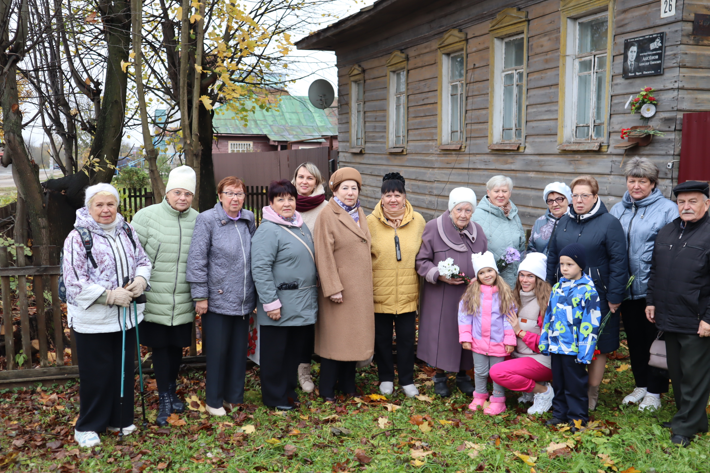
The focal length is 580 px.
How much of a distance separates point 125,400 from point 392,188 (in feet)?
8.81

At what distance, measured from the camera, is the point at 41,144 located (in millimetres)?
8062

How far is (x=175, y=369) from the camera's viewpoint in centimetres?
476

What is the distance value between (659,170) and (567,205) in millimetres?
2044

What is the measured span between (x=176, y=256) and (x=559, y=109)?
18.2ft

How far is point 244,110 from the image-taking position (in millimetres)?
11578

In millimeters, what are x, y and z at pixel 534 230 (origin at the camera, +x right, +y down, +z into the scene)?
(1630, -53, 5254)

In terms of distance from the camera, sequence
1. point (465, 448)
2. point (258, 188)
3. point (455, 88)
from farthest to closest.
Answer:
point (258, 188), point (455, 88), point (465, 448)

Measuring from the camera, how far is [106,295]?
13.1ft

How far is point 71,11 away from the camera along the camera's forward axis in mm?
6983

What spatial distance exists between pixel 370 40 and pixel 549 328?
34.3 ft

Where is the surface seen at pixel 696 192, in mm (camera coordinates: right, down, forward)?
(2332, -298, 3964)

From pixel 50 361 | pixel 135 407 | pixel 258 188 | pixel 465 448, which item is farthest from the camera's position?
pixel 258 188

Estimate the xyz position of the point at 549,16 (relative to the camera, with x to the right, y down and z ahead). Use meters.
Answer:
(2.66, -3.01, 7.94)

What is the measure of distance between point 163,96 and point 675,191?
9.08 metres

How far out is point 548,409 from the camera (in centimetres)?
463

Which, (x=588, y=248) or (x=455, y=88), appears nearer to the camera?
(x=588, y=248)

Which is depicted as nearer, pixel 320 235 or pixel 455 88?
pixel 320 235

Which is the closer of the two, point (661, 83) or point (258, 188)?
point (661, 83)

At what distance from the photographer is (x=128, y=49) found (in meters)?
7.46

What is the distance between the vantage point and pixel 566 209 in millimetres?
5033

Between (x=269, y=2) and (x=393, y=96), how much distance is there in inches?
126

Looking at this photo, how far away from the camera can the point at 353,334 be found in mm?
4860
